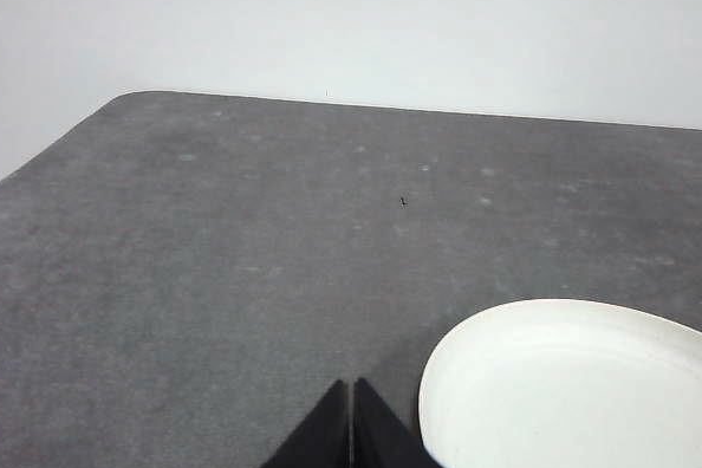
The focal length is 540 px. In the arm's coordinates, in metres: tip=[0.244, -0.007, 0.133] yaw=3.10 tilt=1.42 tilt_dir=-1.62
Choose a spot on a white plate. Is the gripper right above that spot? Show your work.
White plate: pixel (578, 418)
Spot straight below the gripper: below the image
Offset right in the image ~ 0.122 m
Offset up in the image ~ 0.110 m
Image right, in the arm's axes = (cos(yaw), sin(yaw)) = (cos(3.10), sin(3.10)) = (-0.999, 0.042)
Image up, in the arm's axes = (-sin(yaw), cos(yaw)) = (-0.042, -0.999)
Move = offset right * image right + offset up * image up = 0.122 * (-0.999, 0.042) + 0.110 * (-0.042, -0.999) = (-0.126, -0.105) m
Goal = tip + move = (0.244, -0.007) + (-0.126, -0.105) = (0.118, -0.112) m
Length of the move = sqrt((-0.126)**2 + (-0.105)**2) = 0.164 m
Lined up (within 0.02 m)? 0.164 >= 0.02, so no
